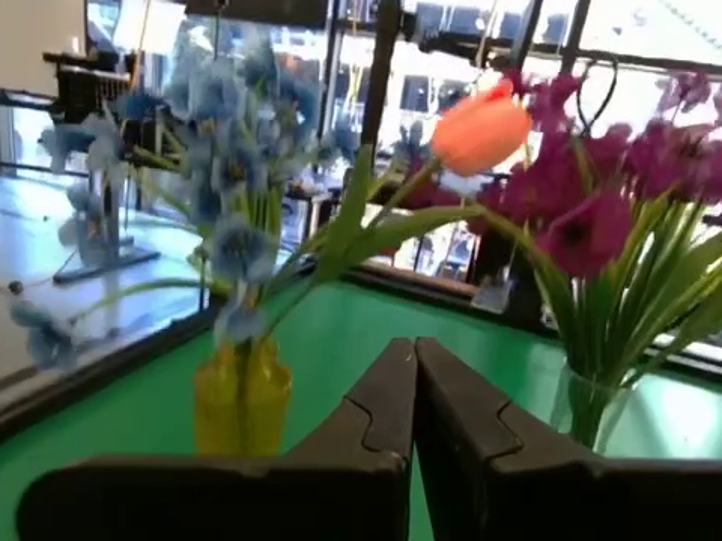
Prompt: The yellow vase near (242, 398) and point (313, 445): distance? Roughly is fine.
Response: Best guess: 31 centimetres.

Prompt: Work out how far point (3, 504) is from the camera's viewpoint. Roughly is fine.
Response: Approximately 32 centimetres.

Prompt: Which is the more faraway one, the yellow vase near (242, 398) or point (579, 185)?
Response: The yellow vase near (242, 398) is the farther one.

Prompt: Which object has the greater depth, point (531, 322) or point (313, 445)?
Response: It would be point (531, 322).

